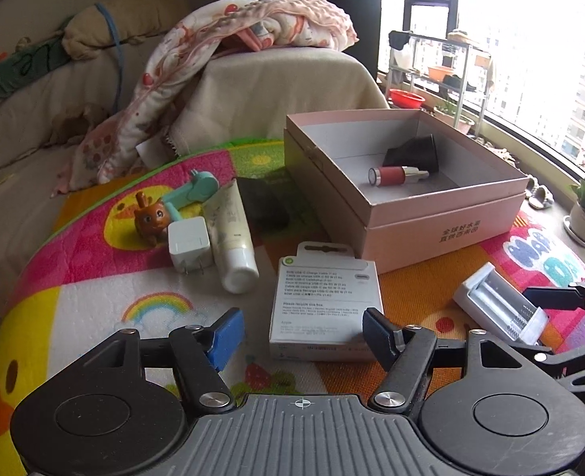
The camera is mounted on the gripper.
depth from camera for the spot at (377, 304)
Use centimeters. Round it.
approx. 18 cm
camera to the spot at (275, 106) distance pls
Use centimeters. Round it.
approx. 42 cm
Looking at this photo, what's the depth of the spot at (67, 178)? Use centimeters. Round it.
approx. 52 cm
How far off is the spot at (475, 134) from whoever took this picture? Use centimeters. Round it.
approx. 191 cm
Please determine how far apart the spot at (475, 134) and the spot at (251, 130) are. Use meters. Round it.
approx. 2.19 m
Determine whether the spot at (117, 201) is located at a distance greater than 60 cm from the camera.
nope
